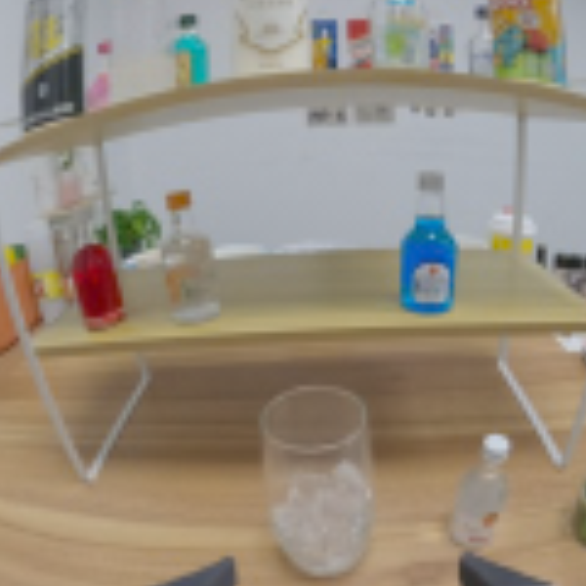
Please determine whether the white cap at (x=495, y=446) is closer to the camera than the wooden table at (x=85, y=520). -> yes
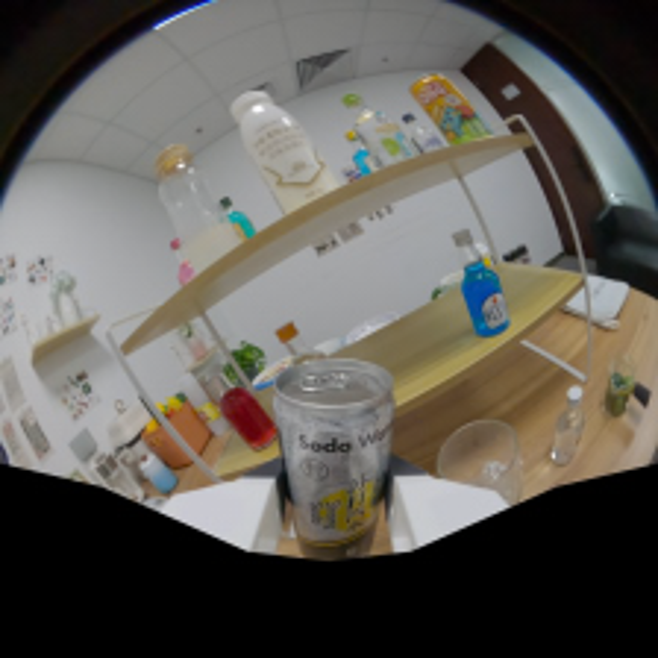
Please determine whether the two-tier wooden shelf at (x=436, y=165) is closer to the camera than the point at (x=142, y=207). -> yes
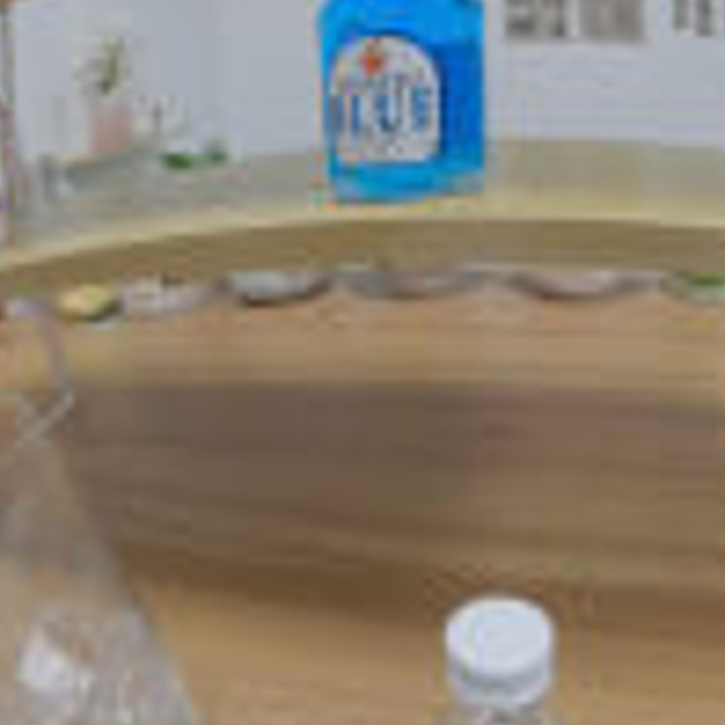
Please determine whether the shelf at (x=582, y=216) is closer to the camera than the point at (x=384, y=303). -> yes
